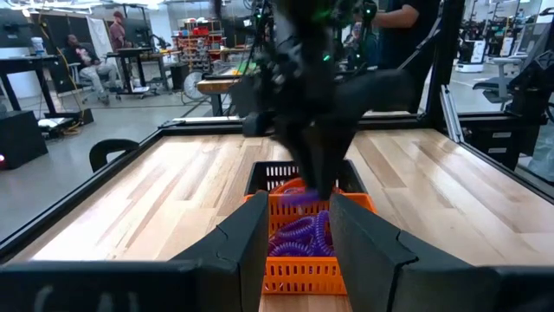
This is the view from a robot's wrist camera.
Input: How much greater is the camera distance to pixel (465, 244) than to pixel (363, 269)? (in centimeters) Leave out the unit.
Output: 25.7
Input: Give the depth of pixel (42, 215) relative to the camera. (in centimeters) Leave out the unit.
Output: 44.1
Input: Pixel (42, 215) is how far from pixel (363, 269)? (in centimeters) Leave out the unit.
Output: 54.4
